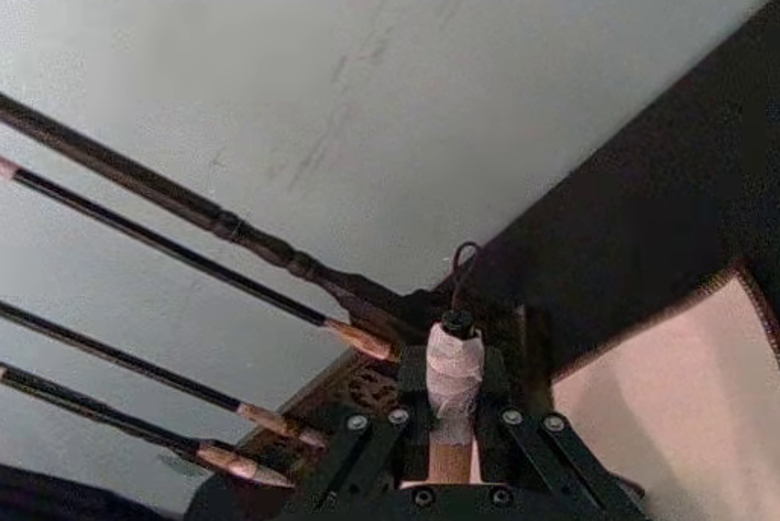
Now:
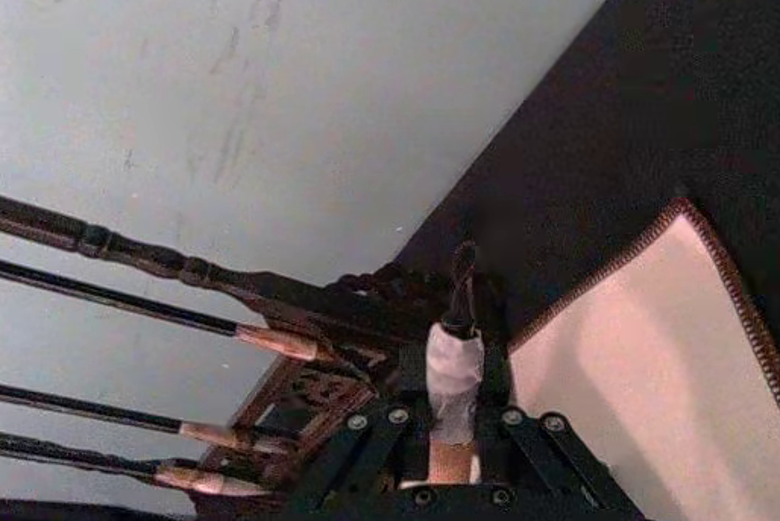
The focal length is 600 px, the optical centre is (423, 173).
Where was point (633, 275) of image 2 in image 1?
[682, 324]
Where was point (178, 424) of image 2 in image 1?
[237, 404]
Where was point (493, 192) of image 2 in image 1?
[547, 235]
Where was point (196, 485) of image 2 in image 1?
[232, 467]
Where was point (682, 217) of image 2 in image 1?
[735, 280]
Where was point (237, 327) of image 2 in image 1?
[326, 319]
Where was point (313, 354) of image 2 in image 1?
[385, 355]
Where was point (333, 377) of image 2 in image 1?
[389, 380]
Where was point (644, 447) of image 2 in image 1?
[680, 473]
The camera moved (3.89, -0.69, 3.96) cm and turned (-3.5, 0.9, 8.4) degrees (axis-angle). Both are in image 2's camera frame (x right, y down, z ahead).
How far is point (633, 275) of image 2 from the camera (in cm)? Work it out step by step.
Match in image 1: (682, 324)
Lens distortion: small
Corrected for the turn = (682, 324) rotated by (3.5, -0.9, -8.4) degrees = (684, 247)
Parallax in x = 684 - 633 = 51 px
Pixels from centre = 684 - 423 = 261 px
Depth = (focal length * move right - pixels from centre * move ahead) / parallax = (600 * 3.89 - 261 * 3.96) / 51 = (2334 - 1033.56) / 51 = 1300.44 / 51 = 25.5 cm
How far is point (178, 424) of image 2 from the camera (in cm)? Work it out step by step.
Match in image 1: (237, 404)
Lens distortion: small
Corrected for the turn = (237, 404) rotated by (3.5, -0.9, -8.4) degrees = (264, 389)
Parallax in x = 264 - 178 = 86 px
Pixels from centre = 264 - 423 = -159 px
Depth = (focal length * move right - pixels from centre * move ahead) / parallax = (600 * 3.89 - (-159) * 3.96) / 86 = (2334 - (-629.64)) / 86 = 2963.64 / 86 = 34.5 cm
